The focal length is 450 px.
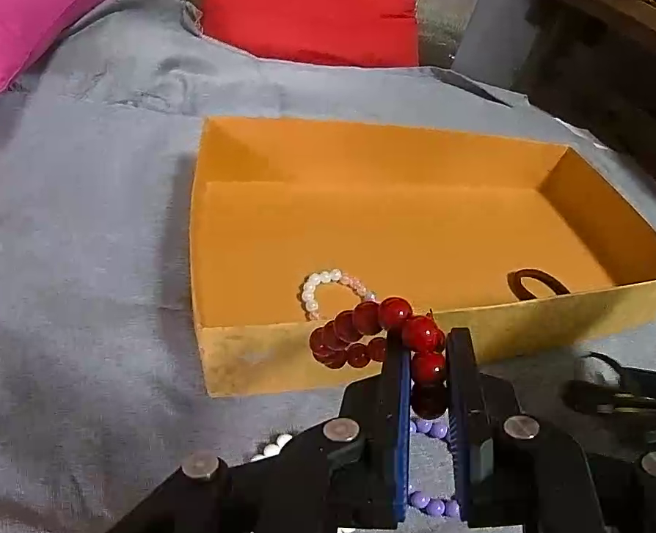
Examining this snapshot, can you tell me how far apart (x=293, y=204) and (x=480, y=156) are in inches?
7.23

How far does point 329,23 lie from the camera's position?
2.190ft

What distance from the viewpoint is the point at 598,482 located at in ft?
0.205

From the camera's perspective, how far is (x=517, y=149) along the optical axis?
15.76 inches

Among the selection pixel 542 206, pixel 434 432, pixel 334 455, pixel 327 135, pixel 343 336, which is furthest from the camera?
pixel 542 206

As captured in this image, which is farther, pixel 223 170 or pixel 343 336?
pixel 223 170

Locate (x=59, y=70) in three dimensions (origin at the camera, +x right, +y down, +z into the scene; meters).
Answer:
(-0.305, -0.197, 0.393)

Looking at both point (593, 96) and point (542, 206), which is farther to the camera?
point (593, 96)

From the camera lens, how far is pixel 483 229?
378 millimetres

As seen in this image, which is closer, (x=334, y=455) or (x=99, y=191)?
(x=334, y=455)

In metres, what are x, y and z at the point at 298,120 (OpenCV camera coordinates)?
(-0.026, -0.113, 0.342)

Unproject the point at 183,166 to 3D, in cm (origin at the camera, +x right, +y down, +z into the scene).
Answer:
(-13.1, -8.5, 38.1)

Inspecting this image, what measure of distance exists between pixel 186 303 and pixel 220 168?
4.94 inches

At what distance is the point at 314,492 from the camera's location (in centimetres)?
6.7

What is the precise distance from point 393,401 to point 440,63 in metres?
1.055

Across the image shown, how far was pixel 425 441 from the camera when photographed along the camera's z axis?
0.770 feet

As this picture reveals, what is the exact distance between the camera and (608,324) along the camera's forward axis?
28.8cm

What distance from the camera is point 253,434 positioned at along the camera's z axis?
0.230 meters

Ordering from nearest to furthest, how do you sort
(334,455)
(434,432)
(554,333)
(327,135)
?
(334,455)
(434,432)
(554,333)
(327,135)

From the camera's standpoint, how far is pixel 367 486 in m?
0.072

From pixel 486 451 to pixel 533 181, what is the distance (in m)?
0.431

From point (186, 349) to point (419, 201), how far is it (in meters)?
0.238

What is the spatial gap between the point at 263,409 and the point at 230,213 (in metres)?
0.160
